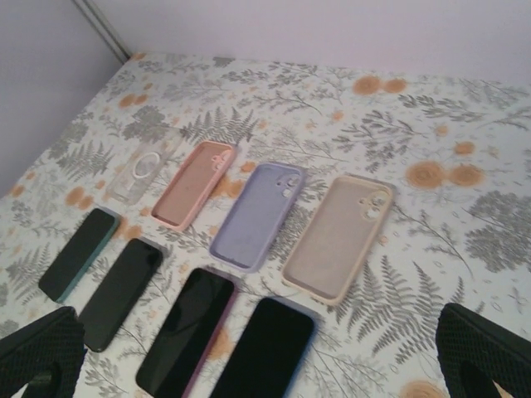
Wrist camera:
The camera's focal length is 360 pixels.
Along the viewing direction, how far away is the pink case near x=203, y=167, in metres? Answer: I'd say 0.55 m.
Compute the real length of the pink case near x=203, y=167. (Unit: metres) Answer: Looks like 0.16 m.
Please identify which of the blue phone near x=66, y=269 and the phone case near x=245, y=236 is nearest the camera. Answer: The phone case, by the look of it.
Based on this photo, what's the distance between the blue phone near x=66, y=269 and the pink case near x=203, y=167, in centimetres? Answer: That's roughly 26 cm.
